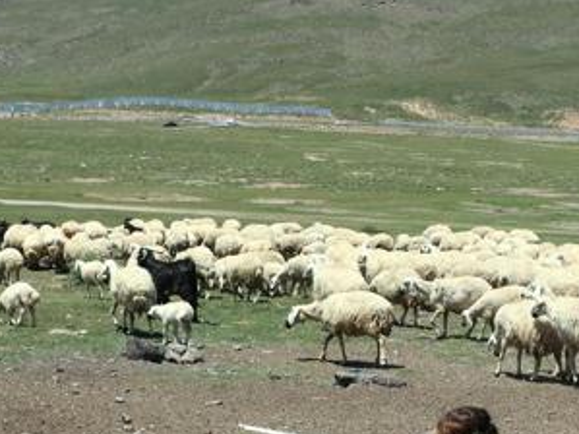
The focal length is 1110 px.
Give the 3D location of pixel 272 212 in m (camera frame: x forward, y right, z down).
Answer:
(44.54, -0.66, -0.19)

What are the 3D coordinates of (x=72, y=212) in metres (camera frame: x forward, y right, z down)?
(42.00, -7.81, -0.17)

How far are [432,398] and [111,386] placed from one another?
440 centimetres

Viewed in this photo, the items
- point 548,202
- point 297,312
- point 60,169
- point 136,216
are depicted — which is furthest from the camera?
point 60,169

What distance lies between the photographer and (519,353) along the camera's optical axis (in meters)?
17.6

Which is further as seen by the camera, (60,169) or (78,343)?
(60,169)

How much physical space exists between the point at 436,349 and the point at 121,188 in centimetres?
3567

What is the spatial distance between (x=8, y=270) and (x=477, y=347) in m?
11.4

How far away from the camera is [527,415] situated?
14.9 m

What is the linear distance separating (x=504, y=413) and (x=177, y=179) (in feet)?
152

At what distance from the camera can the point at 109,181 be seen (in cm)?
5792

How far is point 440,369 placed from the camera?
1803 cm

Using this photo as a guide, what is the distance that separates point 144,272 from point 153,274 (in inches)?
83.8

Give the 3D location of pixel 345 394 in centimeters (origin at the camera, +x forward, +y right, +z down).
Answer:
(1569, 79, 249)

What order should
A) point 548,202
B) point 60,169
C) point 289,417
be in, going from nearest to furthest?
point 289,417
point 548,202
point 60,169

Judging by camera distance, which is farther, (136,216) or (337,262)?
(136,216)

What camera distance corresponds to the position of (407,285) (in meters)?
22.1

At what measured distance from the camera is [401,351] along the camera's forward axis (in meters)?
19.6

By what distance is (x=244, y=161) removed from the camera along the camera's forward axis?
74.5 m

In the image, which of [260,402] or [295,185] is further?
[295,185]

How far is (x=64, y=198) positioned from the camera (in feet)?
158

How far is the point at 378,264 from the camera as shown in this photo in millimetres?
23986

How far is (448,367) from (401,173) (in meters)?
51.4
